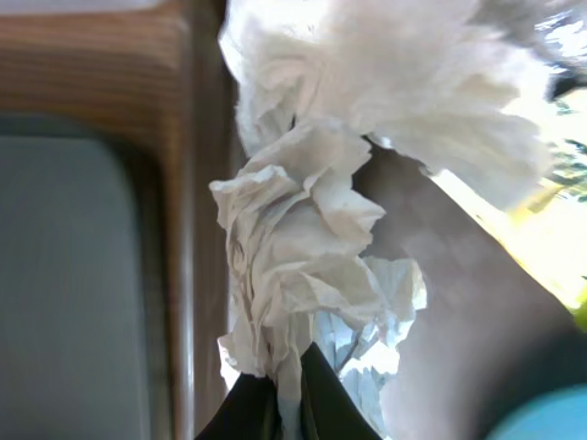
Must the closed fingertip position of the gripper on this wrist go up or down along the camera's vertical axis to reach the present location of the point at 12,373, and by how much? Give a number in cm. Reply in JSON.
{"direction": "down", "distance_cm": 3.4}

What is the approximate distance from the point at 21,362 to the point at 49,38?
13.4cm

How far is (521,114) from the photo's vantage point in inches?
3.85

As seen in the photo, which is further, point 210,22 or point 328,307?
point 210,22

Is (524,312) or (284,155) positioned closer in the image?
(284,155)

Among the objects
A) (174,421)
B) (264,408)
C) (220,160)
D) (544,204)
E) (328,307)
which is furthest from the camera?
(174,421)

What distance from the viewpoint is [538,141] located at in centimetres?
9.4

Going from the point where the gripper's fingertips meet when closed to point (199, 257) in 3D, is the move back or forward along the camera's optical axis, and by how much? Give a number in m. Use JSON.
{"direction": "forward", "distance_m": 0.053}

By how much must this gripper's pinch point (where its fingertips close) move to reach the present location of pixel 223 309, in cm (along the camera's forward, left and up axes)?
(6.3, 2.5, -0.2)

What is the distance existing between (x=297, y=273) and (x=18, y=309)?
138 millimetres

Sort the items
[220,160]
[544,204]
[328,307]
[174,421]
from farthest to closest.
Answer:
[174,421] → [220,160] → [544,204] → [328,307]

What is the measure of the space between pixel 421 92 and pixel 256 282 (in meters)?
0.064

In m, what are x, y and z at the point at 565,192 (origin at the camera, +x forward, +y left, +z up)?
(0.119, -0.080, 0.008)

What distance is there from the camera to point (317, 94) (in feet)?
0.370

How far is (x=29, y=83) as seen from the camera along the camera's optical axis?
5.48 inches

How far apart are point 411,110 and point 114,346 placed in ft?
0.483

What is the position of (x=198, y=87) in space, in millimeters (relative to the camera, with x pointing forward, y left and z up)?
(137, 33, 46)

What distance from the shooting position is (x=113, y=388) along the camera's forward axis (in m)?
0.170

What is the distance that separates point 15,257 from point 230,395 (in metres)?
0.136

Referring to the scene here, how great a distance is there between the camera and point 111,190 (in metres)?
0.148

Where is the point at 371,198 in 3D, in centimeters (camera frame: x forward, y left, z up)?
(14.6, -2.8, 0.8)

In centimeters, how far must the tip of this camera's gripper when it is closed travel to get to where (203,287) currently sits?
6.5

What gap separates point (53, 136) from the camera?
14.3 centimetres

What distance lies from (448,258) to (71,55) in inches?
6.10

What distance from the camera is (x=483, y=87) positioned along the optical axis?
0.098 metres

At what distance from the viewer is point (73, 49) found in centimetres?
13.6

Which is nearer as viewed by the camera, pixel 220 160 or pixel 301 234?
pixel 301 234
